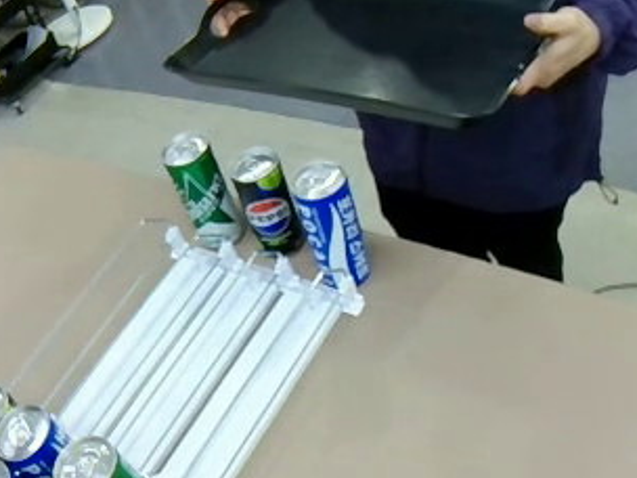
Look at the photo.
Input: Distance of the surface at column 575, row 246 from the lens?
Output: About 1842 mm.
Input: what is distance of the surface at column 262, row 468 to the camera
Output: I'd say 681 mm.
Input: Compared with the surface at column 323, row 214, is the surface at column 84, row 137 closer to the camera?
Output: No.
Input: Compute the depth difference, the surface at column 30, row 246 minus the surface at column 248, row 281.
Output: The surface at column 30, row 246 is 190 mm farther back.
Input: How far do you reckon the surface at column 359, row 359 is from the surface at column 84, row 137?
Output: It's about 2042 mm.
